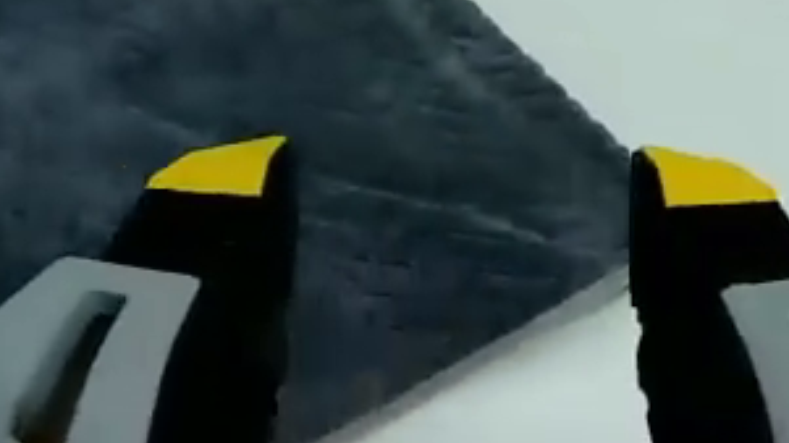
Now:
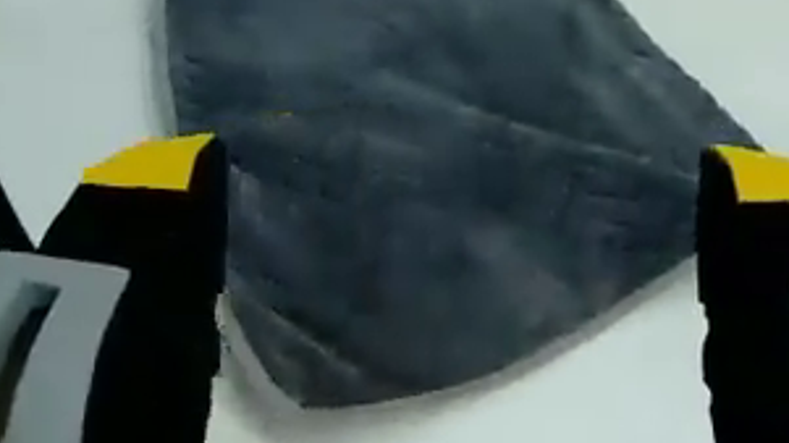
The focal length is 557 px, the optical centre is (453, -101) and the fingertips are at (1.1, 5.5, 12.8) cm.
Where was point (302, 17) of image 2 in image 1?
[53, 32]
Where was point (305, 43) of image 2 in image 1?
[50, 64]
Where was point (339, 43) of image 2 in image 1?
[85, 60]
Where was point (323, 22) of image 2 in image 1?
[74, 36]
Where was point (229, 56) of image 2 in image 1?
out of view
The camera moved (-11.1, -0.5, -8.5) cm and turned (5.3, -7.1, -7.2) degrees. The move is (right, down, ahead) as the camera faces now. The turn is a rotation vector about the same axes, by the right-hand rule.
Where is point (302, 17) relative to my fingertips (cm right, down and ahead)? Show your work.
Same point in image 1: (53, 32)
Lens distortion: too large to triangulate
Depth by eye ≈ 36.6 cm
Right of the camera ≈ -10.3 cm
Down from the camera ≈ 8.0 cm
From the fingertips = (right, down, depth) − fingertips = (-10.3, 8.0, 36.6) − (1.1, 5.5, 12.8) = (-11.4, 2.5, 23.8) cm
Would the fingertips close on that exact spot? no
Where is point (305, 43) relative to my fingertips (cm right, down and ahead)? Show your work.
Same point in image 1: (50, 64)
Lens distortion: too large to triangulate
Depth by eye ≈ 34.3 cm
Right of the camera ≈ -9.6 cm
Down from the camera ≈ 9.3 cm
From the fingertips = (right, down, depth) − fingertips = (-9.6, 9.3, 34.3) − (1.1, 5.5, 12.8) = (-10.7, 3.8, 21.5) cm
Would the fingertips close on that exact spot? no
